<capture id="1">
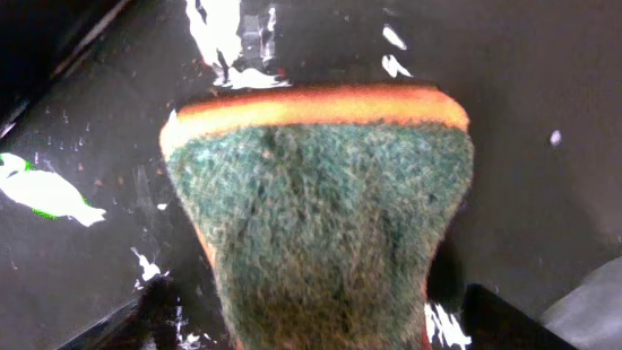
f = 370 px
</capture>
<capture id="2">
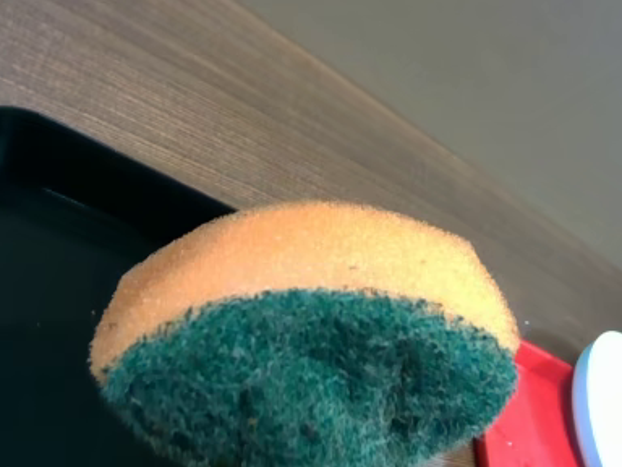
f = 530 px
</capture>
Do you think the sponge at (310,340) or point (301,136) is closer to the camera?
the sponge at (310,340)
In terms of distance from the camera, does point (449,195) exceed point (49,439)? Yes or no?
yes
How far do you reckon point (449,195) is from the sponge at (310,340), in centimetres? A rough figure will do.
45 centimetres
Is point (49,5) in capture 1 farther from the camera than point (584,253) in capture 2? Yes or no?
no
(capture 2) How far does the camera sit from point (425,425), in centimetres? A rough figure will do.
8 centimetres
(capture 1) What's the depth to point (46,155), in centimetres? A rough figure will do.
9 centimetres
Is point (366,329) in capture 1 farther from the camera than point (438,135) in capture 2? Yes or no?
no
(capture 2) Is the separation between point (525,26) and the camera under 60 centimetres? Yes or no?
yes
